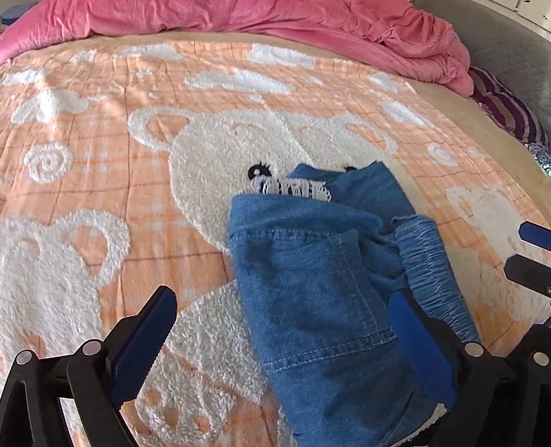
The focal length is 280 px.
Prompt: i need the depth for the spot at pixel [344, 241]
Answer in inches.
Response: 7.0 inches.

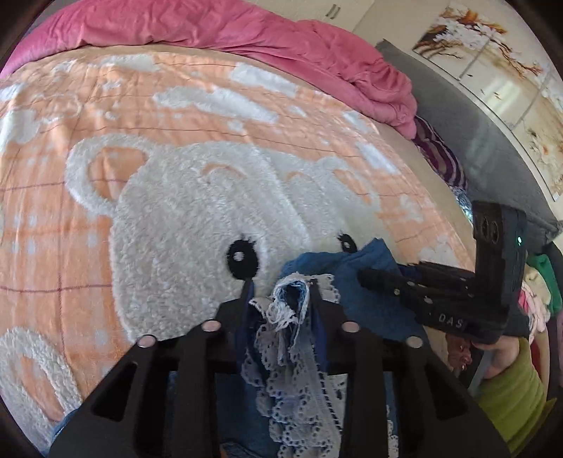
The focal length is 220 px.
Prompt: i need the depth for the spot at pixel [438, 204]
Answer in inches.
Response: 19.9 inches.

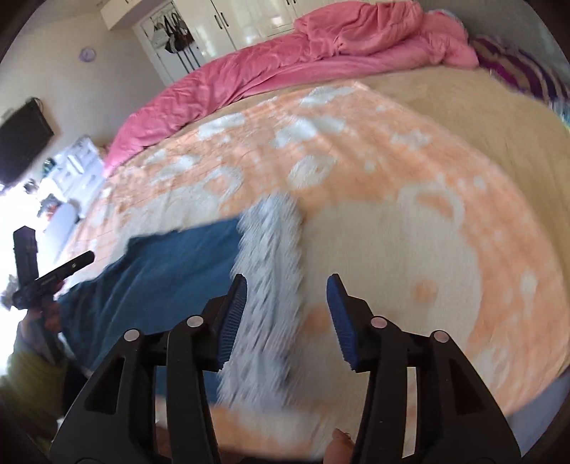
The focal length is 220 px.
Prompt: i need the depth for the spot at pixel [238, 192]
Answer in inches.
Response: 12.5 inches.

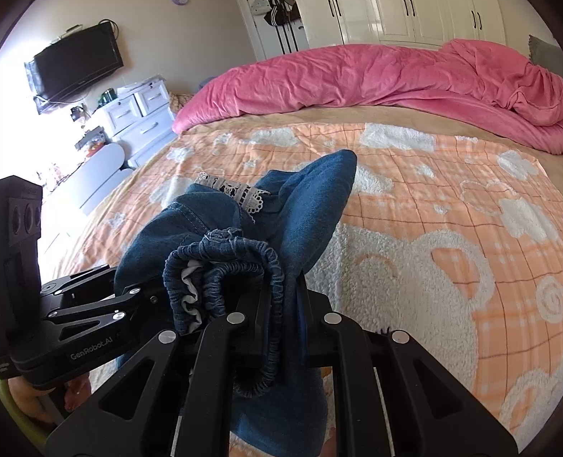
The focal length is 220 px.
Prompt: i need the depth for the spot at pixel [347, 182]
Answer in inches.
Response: 5.8 inches.

